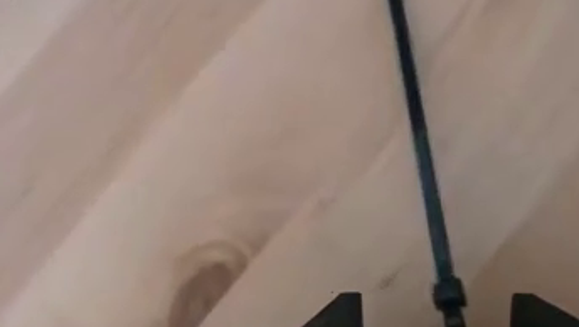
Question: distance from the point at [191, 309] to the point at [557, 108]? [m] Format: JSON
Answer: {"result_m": 0.101}

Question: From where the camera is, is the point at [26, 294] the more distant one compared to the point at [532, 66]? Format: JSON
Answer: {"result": true}

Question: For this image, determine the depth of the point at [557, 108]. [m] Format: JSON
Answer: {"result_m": 0.120}

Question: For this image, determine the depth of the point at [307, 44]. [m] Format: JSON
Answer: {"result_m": 0.144}

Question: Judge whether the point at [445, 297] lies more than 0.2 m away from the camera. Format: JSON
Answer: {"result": false}

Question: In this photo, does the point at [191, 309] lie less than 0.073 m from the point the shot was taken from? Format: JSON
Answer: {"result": false}

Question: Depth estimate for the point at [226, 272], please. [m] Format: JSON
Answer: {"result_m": 0.137}

